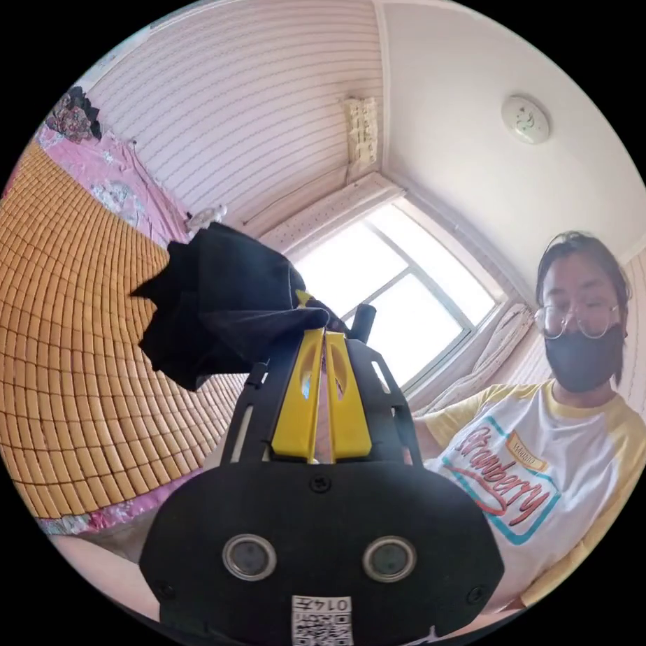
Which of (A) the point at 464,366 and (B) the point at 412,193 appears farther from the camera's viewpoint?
(B) the point at 412,193

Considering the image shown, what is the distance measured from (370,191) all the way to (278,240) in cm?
181.8

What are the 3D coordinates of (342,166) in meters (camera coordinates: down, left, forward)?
(-2.552, -0.298, 2.609)

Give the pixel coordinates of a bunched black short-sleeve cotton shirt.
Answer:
(213,308)

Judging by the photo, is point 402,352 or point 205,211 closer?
point 205,211

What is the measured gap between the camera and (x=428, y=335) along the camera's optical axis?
8.350 ft

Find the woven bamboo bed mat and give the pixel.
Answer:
(67,322)

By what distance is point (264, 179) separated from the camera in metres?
2.12

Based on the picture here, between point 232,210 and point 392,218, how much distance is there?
2.56 meters

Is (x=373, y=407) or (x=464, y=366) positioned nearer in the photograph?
(x=373, y=407)

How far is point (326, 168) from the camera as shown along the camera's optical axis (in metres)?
2.51

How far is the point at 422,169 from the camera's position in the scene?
242.1 cm

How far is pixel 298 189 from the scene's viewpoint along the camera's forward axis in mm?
2576

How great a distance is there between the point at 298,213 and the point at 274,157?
104.1cm

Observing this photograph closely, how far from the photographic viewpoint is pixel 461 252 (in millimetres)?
2651

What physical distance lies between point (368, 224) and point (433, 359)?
235.4 centimetres

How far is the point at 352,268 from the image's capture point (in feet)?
9.39

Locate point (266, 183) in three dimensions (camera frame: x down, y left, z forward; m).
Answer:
(-1.866, 0.758, 2.201)

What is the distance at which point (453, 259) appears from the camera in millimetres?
2747
